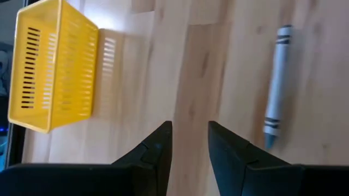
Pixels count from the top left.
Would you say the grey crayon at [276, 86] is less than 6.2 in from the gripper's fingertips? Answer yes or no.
Yes.
